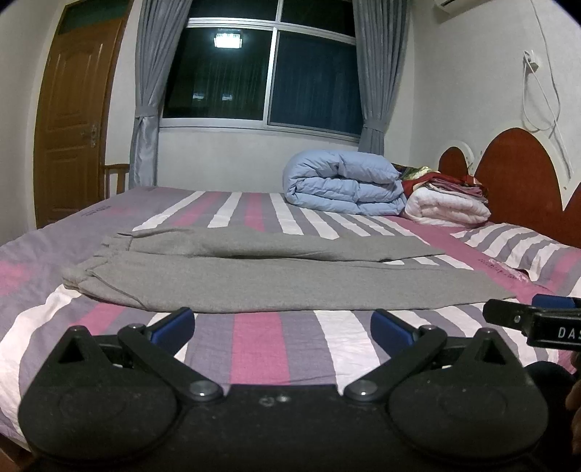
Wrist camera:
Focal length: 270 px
What depth would a depth sensor at the camera report for pixel (143,120)? ~1.54 metres.
What depth would a depth sensor at the camera report for pixel (64,201)? ~1.63 metres.
What depth would a depth sensor at the camera report for pixel (477,195)? ~1.15 metres.
What depth would a depth sensor at the camera report for pixel (422,76)? ~1.72 metres.
What depth would a depth sensor at the camera report for pixel (202,108)? ~1.77 metres.
